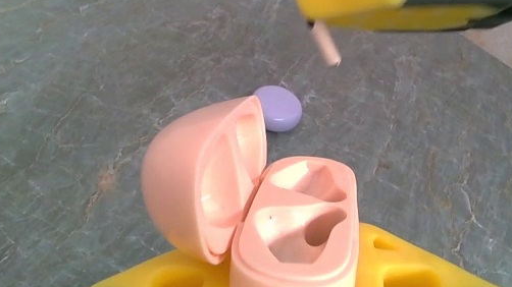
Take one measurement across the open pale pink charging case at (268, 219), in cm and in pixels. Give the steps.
Physical span ≈ 3.5 cm
Edges: (154, 222), (357, 218)
Span in pixels = √((357 - 154)² + (222 - 218)²) = 203 px
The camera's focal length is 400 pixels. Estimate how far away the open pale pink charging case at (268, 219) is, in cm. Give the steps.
Distance = focal length × physical span / span in pixels = 400 × 3.5 / 203 = 6.9 cm
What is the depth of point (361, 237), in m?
0.078
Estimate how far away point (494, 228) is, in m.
0.360
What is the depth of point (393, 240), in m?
0.079
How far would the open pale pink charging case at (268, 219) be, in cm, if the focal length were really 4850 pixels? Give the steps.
Distance = focal length × physical span / span in pixels = 4850 × 3.5 / 203 = 83.6 cm
